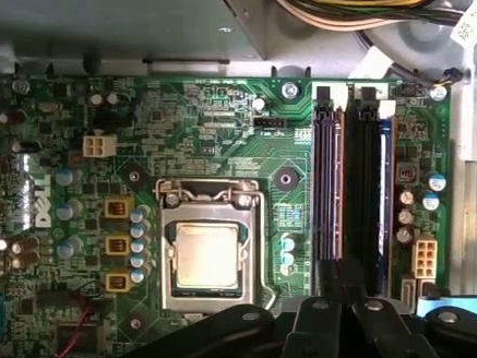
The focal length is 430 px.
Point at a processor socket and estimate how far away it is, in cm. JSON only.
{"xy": [212, 217], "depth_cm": 21.0}
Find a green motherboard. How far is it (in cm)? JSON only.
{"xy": [100, 181], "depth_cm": 21.3}
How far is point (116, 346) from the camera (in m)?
0.218
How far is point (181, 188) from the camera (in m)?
0.209
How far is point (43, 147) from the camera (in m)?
0.213
